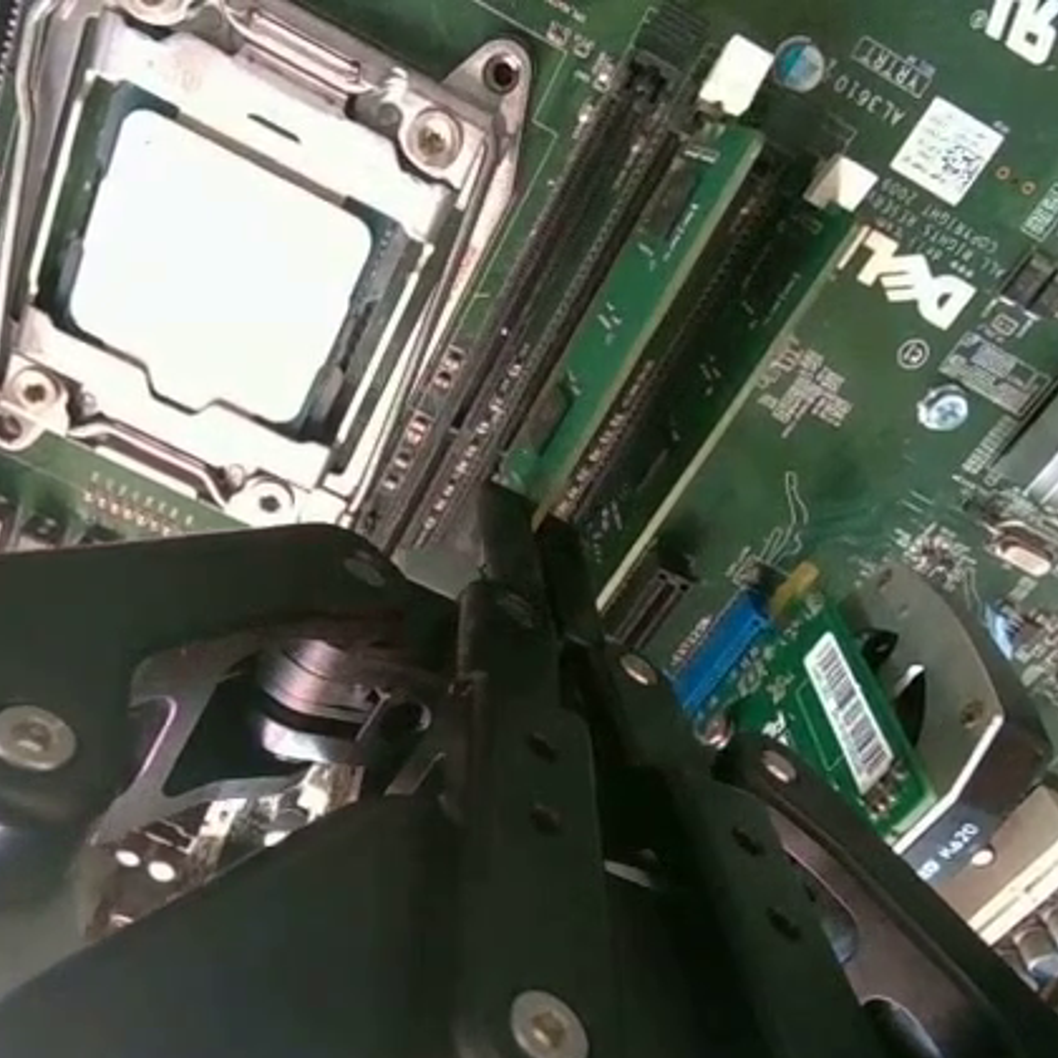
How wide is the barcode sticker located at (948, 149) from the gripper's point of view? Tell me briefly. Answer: About 0.5in.
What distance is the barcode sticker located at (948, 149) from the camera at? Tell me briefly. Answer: 6.0in from the camera.
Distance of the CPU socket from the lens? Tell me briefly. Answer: It's about 6.3in away.
